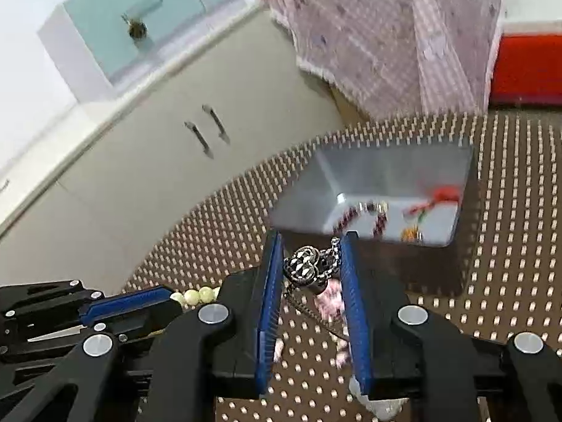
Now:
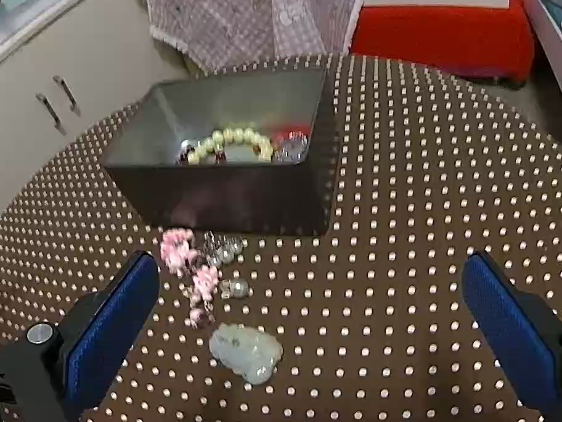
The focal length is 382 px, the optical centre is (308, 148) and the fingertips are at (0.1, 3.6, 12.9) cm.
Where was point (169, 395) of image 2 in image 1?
[307, 420]
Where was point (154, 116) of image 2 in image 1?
[313, 178]
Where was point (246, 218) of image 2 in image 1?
[393, 275]
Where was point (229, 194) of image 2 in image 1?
[380, 256]
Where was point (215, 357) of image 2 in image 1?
[352, 394]
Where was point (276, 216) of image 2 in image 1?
[419, 277]
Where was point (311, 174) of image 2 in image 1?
[455, 248]
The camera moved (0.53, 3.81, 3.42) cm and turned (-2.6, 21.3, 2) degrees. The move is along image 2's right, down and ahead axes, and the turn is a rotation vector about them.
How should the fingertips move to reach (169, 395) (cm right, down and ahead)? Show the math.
Match in image 1: (307, 420)
Lens distortion: too large to triangulate
Depth by eye ≈ 17.5 cm
Right of the camera ≈ -8.0 cm
Down from the camera ≈ 14.1 cm
Offset = (right, down, depth) - fingertips = (-8.0, 14.1, 17.5) - (0.1, 3.6, 12.9) = (-8.1, 10.5, 4.6) cm
Would the fingertips close on that exact spot? no
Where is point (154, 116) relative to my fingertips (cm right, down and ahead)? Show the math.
Match in image 1: (313, 178)
Lens distortion: small
Without the rotation = (313, 178) rotated by (2.6, -21.3, -2) degrees = (166, 164)
Disparity in y = 164 - 116 = 48 px
Pixels from centre = 164 - 148 = 16 px
Depth = (focal length × move down - pixels from centre × move ahead) / disparity = (382 × 3.81 - 16 × 3.42) / 48 = (1455.42 - 54.72) / 48 = 1400.7 / 48 = 29.2 cm
Right of the camera ≈ -12.5 cm
Down from the camera ≈ -2.6 cm
Offset = (right, down, depth) - fingertips = (-12.5, -2.6, 29.2) - (0.1, 3.6, 12.9) = (-12.6, -6.2, 16.3) cm
Would the fingertips close on that exact spot? no
